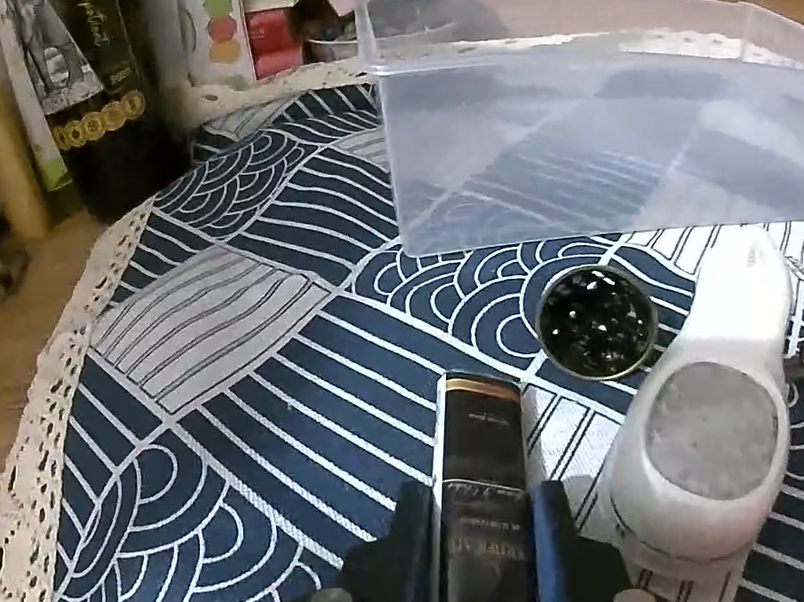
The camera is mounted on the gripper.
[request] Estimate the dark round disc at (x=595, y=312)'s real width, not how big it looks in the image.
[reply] Roughly 3.3 centimeters
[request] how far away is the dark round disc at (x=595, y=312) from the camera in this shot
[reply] Roughly 14.7 centimeters
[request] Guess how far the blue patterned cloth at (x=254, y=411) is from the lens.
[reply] Roughly 14.3 centimeters
